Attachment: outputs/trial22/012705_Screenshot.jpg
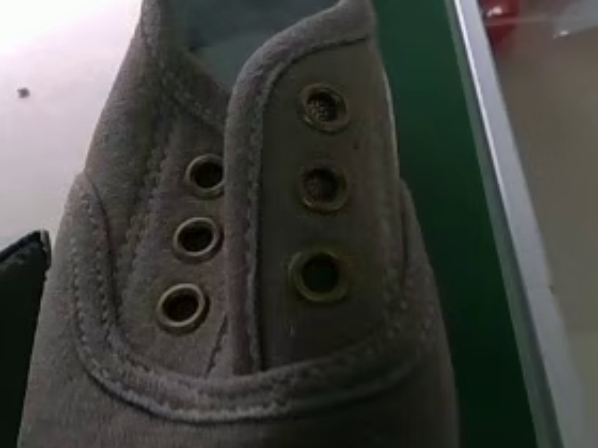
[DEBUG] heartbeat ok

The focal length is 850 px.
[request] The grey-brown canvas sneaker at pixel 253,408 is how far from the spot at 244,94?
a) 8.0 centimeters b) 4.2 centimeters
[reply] b) 4.2 centimeters
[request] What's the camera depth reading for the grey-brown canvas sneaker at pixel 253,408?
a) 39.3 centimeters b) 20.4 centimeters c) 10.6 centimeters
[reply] c) 10.6 centimeters
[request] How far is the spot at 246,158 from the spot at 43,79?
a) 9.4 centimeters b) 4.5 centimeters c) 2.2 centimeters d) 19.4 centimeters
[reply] d) 19.4 centimeters
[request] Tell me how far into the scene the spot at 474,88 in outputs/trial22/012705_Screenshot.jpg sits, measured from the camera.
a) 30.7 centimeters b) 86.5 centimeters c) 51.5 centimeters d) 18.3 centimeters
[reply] d) 18.3 centimeters
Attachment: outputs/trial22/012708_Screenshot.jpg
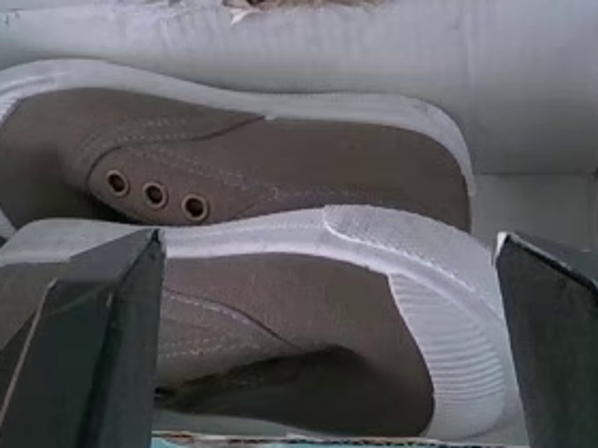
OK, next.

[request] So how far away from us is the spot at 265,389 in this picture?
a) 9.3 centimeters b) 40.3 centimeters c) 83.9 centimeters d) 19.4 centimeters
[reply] d) 19.4 centimeters
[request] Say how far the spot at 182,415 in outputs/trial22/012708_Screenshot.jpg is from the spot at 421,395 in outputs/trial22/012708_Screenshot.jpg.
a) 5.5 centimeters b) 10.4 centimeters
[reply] a) 5.5 centimeters
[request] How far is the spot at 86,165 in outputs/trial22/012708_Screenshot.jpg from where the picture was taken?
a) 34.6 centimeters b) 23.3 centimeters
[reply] b) 23.3 centimeters
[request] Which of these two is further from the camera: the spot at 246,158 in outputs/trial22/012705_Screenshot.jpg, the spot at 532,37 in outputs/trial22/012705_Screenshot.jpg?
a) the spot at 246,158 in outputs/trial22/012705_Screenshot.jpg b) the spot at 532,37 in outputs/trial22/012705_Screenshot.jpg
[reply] b) the spot at 532,37 in outputs/trial22/012705_Screenshot.jpg
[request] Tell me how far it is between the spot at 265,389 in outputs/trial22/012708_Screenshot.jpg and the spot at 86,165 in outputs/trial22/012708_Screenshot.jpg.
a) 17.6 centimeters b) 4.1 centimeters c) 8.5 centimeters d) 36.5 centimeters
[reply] c) 8.5 centimeters
